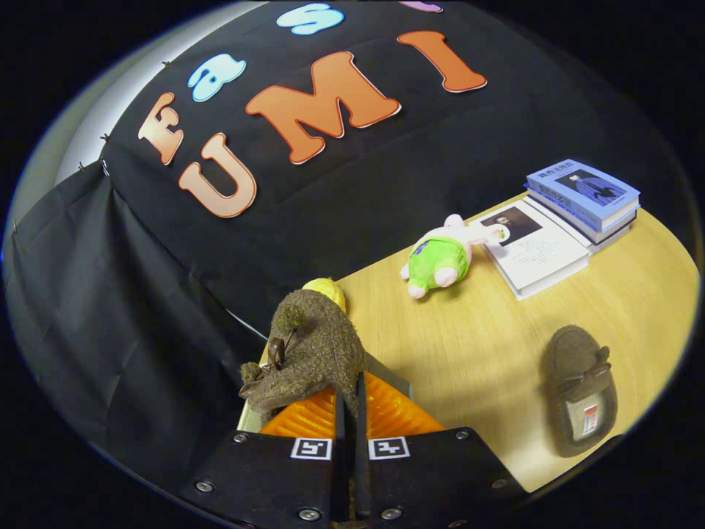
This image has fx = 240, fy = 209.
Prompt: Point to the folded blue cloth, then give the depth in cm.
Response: no folded blue cloth in this image

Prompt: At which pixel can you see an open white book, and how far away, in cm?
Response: 536,250, 34.9 centimetres

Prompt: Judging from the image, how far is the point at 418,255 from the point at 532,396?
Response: ~35.3 centimetres

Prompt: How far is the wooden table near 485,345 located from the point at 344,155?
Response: ~59.9 centimetres

